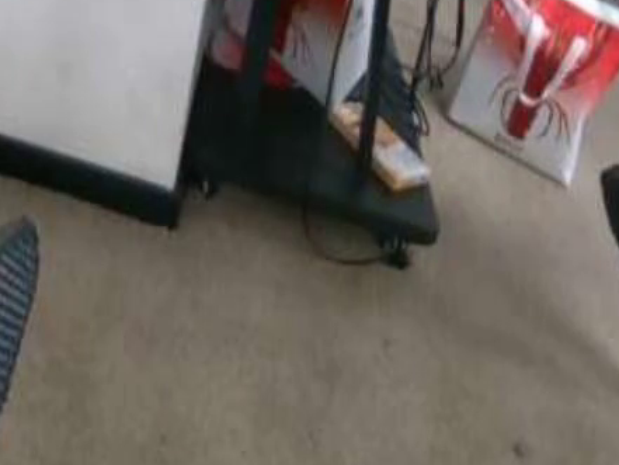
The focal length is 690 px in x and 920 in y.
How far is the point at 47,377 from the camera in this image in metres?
0.772

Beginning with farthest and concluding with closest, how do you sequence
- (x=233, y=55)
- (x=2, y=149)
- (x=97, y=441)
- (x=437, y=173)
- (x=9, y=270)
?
(x=437, y=173), (x=233, y=55), (x=2, y=149), (x=97, y=441), (x=9, y=270)

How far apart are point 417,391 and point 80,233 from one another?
1.617 feet

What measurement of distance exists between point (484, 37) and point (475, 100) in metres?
0.109

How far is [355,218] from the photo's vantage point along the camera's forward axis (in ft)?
3.560

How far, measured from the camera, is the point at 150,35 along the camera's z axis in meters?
0.884

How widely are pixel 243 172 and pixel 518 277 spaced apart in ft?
1.716

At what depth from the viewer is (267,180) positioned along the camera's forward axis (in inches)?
41.38

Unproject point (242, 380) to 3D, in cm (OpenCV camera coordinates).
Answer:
(-8.5, 13.8, 87.0)

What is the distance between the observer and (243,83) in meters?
1.042

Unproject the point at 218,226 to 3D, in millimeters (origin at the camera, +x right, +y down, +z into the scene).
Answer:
(-141, -6, 1054)

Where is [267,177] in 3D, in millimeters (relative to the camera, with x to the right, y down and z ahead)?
(-65, -63, 1051)

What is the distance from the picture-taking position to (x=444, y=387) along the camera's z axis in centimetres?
99.1

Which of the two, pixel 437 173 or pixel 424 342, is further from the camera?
pixel 437 173

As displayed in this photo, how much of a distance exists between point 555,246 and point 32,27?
3.274 ft

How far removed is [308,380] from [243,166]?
0.277 m

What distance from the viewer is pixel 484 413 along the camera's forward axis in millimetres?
985

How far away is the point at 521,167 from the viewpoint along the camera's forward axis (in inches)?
60.93

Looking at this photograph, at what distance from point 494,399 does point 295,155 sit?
0.406 meters

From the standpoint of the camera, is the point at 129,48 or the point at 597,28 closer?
the point at 129,48

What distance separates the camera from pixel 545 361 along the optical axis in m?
1.106

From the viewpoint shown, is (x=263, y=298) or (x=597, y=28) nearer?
(x=263, y=298)

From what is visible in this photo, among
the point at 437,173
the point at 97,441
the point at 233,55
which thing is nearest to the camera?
the point at 97,441
